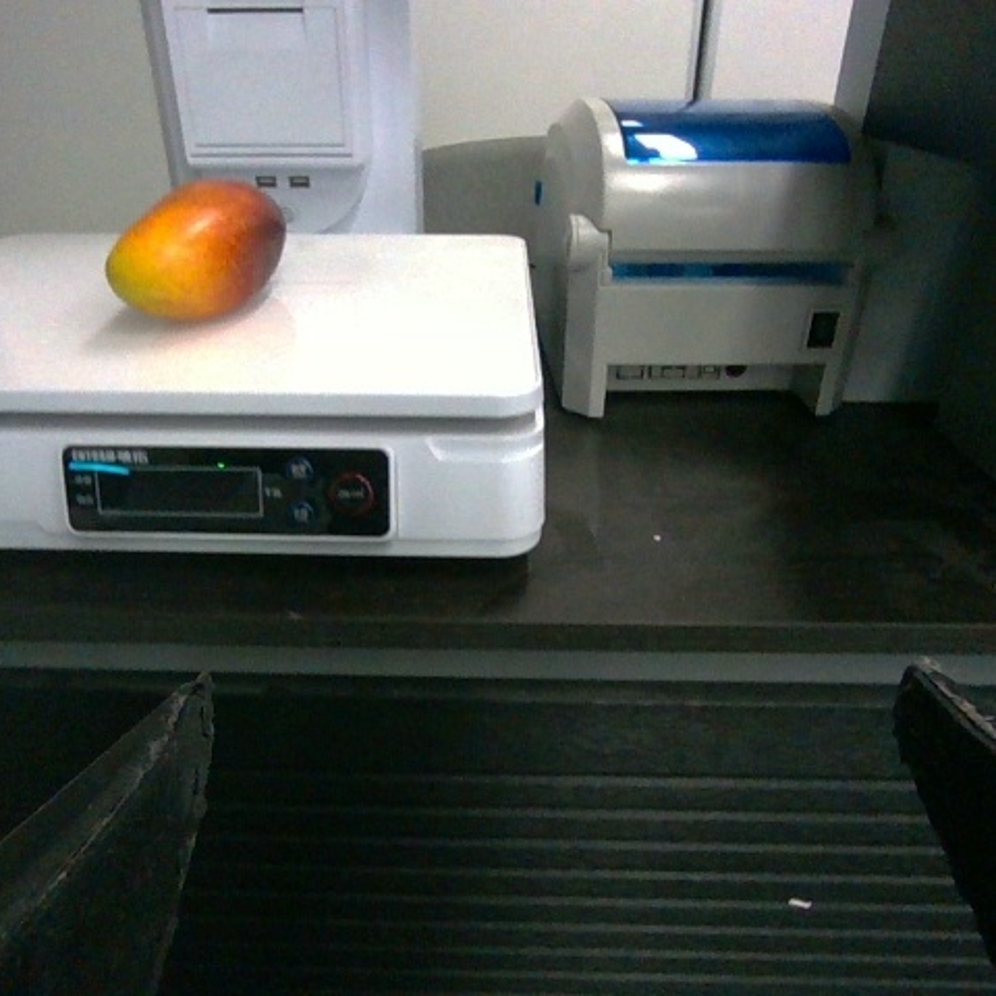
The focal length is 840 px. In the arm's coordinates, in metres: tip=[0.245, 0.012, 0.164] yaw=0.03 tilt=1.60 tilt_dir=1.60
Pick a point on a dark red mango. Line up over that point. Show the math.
Dark red mango: at (198, 250)
Going straight down, the gripper lands: below the picture
Error right in the picture ≈ -0.133 m
Error up in the picture ≈ 0.299 m
Picture right, in the arm's axes = (cos(yaw), sin(yaw)) = (cos(0.03), sin(0.03)) = (1.000, 0.030)
Picture up, in the arm's axes = (-sin(yaw), cos(yaw)) = (-0.030, 1.000)
Move = error right · picture right + error up · picture up = -0.133 · (1.000, 0.030) + 0.299 · (-0.030, 1.000) = (-0.142, 0.295) m
New position = tip + move = (0.245, 0.012) + (-0.142, 0.295) = (0.103, 0.307) m
Distance to move = √((-0.142)² + 0.295²) = 0.327 m
Lined up already (within 0.02 m)? 0.327 ≥ 0.02, so no
